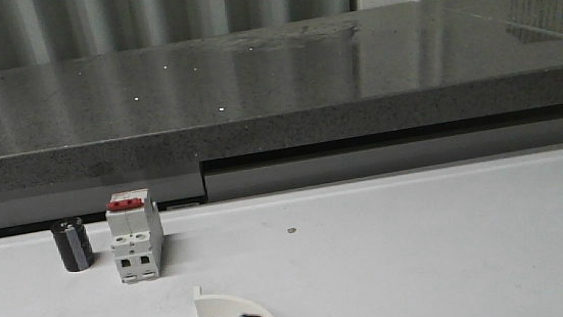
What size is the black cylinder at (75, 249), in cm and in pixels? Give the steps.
True size: about 5.2 cm
Endpoints: (64, 219), (82, 269)
Size in pixels = sqrt((82 - 64)^2 + (269 - 219)^2) = 53 px
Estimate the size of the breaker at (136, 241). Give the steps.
True size: about 8.2 cm
Endpoints: (129, 191), (143, 279)
Size in pixels = sqrt((143 - 129)^2 + (279 - 191)^2) = 89 px
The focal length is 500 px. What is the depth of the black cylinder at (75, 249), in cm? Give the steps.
Depth = focal length * true size / size in pixels = 500 * 5.2 / 53 = 49.1 cm
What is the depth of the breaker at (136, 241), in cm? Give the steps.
Depth = focal length * true size / size in pixels = 500 * 8.2 / 89 = 46.1 cm
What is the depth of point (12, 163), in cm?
53.8
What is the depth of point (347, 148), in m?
0.573
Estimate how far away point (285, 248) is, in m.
0.475
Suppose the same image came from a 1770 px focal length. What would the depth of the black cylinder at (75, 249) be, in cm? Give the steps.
Depth = focal length * true size / size in pixels = 1770 * 5.2 / 53 = 173.7 cm
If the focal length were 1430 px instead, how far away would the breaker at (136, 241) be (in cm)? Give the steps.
Depth = focal length * true size / size in pixels = 1430 * 8.2 / 89 = 131.8 cm
